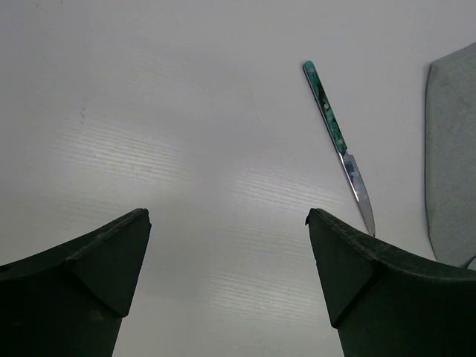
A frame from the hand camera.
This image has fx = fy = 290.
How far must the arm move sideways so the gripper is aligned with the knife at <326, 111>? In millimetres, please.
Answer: Close to 113 millimetres to the right.
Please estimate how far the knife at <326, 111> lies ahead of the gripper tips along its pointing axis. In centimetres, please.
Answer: 20 centimetres.
